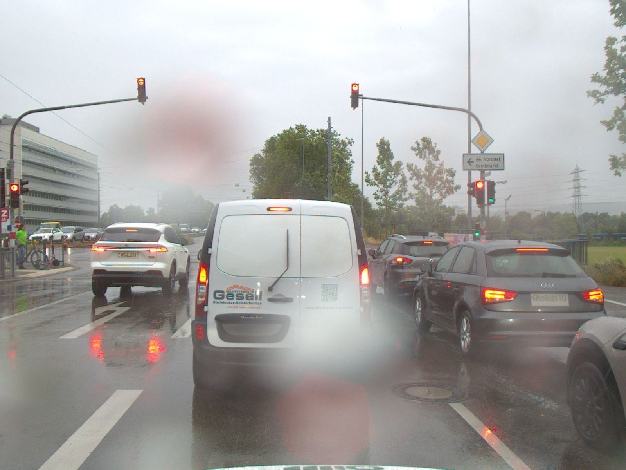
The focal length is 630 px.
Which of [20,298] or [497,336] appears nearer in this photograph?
[497,336]

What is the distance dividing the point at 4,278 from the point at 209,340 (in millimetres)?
16114

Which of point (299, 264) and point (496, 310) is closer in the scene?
point (299, 264)

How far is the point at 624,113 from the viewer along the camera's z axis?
17.1 m

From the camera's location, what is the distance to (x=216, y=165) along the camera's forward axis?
580 centimetres

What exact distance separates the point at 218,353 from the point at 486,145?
64.2 feet

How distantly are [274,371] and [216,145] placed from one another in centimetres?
201

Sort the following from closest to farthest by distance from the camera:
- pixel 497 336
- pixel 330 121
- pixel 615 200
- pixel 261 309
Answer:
1. pixel 261 309
2. pixel 497 336
3. pixel 615 200
4. pixel 330 121

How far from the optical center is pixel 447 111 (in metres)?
23.4

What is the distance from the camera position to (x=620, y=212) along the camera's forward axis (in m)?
21.9

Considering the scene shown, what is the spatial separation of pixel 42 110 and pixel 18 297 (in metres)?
6.48

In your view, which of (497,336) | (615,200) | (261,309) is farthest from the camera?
(615,200)

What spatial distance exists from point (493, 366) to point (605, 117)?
17.7m

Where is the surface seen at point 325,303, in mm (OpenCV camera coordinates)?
(114, 599, 5785)

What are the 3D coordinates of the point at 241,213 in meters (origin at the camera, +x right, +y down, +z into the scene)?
(-0.66, -0.19, 5.83)

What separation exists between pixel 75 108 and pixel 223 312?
755 inches

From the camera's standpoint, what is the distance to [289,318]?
5.71m

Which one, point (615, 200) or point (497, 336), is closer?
point (497, 336)

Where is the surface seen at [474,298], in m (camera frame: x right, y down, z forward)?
(1.91, 0.71, 7.51)

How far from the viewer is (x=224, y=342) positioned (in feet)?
18.7

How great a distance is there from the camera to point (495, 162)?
23.3 m

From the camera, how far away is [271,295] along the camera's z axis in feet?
18.8

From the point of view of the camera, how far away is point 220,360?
5612 millimetres
